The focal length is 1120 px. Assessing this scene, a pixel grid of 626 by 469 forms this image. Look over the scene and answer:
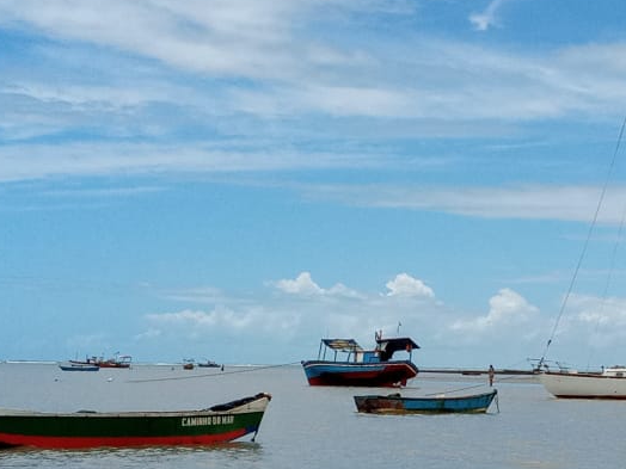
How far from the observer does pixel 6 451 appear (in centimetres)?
3499

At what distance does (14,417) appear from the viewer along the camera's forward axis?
1402 inches

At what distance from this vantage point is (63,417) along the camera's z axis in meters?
35.9

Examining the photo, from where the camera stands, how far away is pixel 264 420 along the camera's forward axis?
53.6 meters

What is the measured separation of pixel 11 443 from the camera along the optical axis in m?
35.7

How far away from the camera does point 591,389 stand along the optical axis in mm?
68988

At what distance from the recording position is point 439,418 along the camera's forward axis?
56234 millimetres

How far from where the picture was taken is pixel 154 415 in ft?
119
